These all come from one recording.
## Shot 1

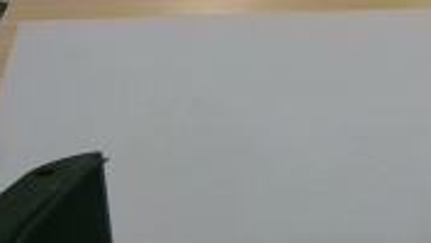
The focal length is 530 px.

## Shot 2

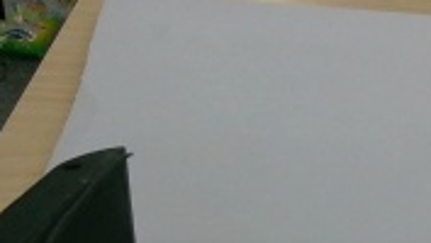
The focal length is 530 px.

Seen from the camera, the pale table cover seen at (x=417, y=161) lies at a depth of 0.25 metres.
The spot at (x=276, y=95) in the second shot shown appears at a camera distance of 0.29 metres.
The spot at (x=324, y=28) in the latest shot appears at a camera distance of 0.35 metres.
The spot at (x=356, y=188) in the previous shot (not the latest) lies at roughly 0.24 metres from the camera.
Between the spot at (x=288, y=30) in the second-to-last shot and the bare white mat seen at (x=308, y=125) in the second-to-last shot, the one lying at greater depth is the spot at (x=288, y=30) in the second-to-last shot.
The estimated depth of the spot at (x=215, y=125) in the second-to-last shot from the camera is 0.28 metres.
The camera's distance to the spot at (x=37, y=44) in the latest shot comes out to 1.56 metres.
